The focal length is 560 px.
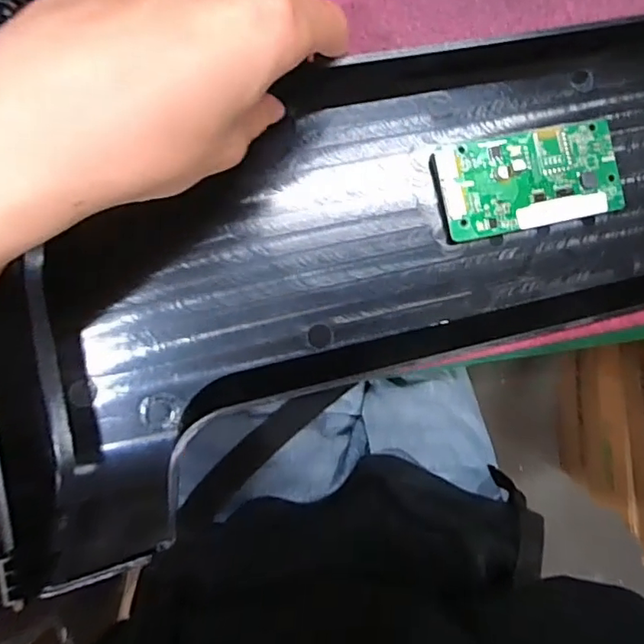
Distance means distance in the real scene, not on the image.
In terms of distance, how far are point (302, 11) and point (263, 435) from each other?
0.33 metres

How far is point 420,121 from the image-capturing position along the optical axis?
264 millimetres

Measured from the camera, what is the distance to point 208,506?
17.31 inches

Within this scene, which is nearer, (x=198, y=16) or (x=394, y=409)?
(x=198, y=16)

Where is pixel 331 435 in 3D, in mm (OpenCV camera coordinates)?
(12, 84, 463)

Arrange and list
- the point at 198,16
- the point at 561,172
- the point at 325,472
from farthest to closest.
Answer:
the point at 325,472 → the point at 561,172 → the point at 198,16

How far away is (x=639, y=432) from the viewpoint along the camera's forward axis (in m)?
0.77

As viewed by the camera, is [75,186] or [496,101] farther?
[496,101]

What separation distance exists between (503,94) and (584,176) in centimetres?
6.0

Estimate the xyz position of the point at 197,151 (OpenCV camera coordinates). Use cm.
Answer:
(-3.8, -5.4, 17.7)

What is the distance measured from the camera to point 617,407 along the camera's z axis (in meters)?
0.82

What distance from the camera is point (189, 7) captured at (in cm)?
15.8

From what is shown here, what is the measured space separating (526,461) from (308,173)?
96.9 centimetres

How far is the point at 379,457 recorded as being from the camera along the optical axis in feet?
1.52

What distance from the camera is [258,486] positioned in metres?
0.45

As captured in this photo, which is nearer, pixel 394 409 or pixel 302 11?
pixel 302 11

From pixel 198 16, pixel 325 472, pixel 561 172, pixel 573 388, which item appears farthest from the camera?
pixel 573 388

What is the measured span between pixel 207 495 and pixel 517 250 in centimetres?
28.9

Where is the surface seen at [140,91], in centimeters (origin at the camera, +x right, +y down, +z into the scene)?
(-4.9, -6.4, 15.6)

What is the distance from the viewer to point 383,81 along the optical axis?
273 millimetres

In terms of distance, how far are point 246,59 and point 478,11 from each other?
163 millimetres

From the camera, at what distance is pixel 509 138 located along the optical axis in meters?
0.26

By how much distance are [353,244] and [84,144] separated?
0.463 ft
